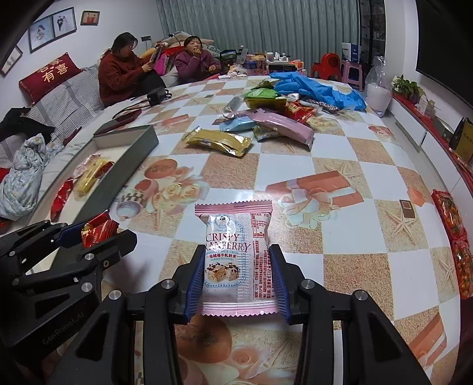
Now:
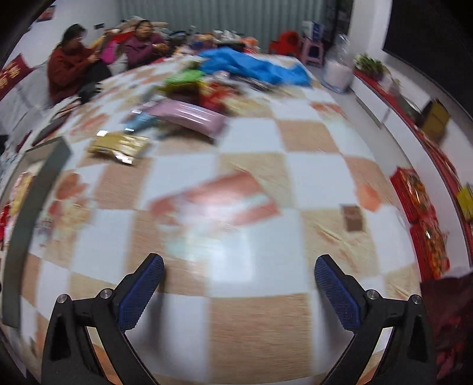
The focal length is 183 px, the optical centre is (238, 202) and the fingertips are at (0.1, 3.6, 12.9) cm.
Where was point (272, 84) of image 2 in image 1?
[338, 108]
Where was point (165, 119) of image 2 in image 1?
[265, 125]
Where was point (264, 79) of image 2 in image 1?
[331, 103]
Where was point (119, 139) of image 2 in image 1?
[221, 134]
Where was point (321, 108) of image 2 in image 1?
[377, 130]
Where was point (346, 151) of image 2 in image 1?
[398, 164]
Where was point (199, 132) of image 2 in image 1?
[294, 140]
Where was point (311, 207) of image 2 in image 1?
[381, 199]
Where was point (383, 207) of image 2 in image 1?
[426, 205]
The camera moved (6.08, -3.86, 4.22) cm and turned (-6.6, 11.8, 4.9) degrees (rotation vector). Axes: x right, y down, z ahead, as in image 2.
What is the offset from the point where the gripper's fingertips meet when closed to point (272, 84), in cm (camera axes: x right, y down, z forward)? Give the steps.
In image 1: (338, 108)
Lens distortion: too large to triangulate
Depth ≈ 24.3 cm
Right of the camera ≈ 5.3 cm
Down from the camera ≈ -18.7 cm
From the fingertips = (right, down, depth) - fingertips = (5.3, -18.7, 24.3) - (0.1, 3.6, 12.9) = (5.2, -22.3, 11.4) cm
Between the fingers? no
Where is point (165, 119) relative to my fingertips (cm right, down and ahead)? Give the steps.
In image 1: (265, 125)
Lens distortion: too large to triangulate
Depth ≈ 17.3 cm
Right of the camera ≈ -7.9 cm
Down from the camera ≈ -9.1 cm
From the fingertips = (right, down, depth) - fingertips = (-7.9, -9.1, 17.3) - (0.1, 3.6, 12.9) = (-8.0, -12.7, 4.4) cm
Between the fingers? no
